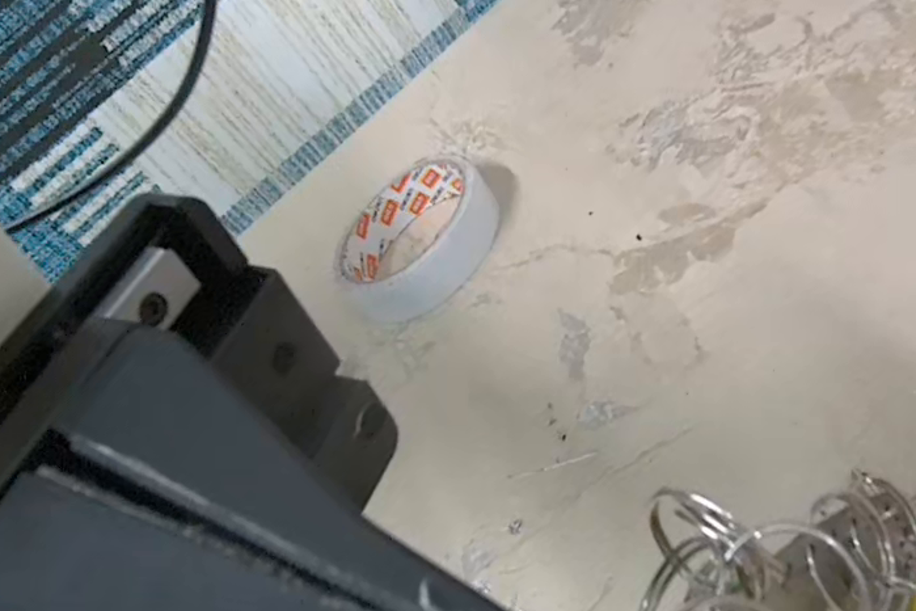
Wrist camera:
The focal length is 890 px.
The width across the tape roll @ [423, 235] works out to 3.5 in.
